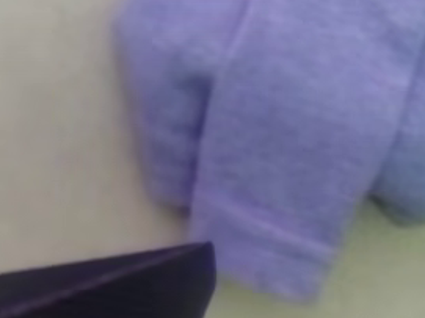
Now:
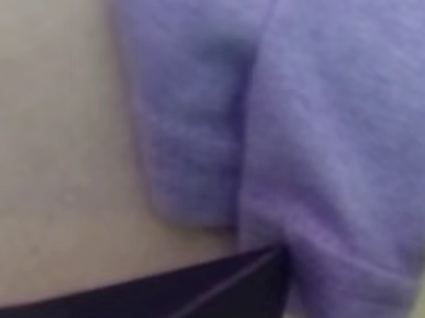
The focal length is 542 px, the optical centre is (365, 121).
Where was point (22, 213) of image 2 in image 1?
[57, 196]
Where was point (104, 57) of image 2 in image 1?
[114, 87]
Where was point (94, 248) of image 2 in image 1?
[107, 221]
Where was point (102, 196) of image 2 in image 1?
[113, 184]
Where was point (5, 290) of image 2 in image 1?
[43, 251]
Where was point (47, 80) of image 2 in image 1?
[75, 103]
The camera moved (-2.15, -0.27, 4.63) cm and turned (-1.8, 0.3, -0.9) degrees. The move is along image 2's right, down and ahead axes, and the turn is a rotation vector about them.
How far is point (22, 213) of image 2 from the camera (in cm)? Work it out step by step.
Match in image 1: (57, 196)
Lens distortion: too large to triangulate
Depth by eye ~ 9.4 cm
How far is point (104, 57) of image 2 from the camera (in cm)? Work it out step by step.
Match in image 1: (114, 87)
Lens distortion: too large to triangulate
Depth by eye ~ 10.5 cm
